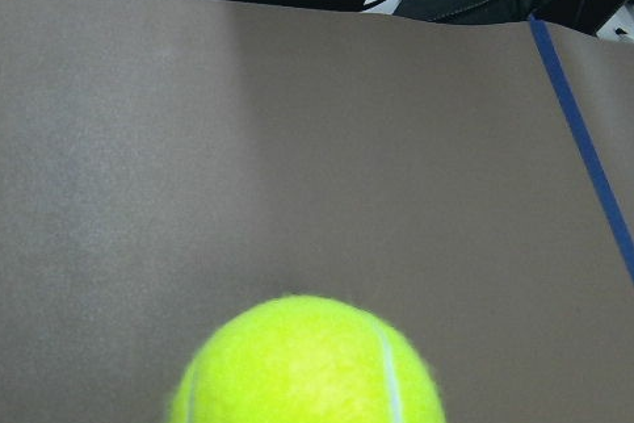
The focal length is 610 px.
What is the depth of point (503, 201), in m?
0.27
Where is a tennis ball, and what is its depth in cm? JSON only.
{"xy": [306, 406], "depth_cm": 13.0}
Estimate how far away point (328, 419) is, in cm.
12.9
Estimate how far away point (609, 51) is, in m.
0.36
